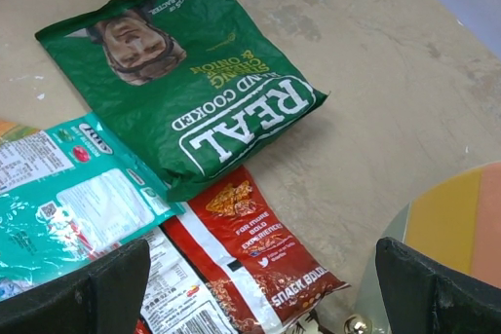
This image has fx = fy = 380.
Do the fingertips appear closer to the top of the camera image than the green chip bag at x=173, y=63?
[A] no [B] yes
A
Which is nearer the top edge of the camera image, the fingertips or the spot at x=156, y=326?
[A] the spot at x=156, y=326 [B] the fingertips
B
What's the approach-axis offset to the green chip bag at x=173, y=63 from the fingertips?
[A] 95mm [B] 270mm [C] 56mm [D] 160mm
B
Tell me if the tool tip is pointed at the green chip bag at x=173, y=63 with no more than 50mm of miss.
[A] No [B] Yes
A
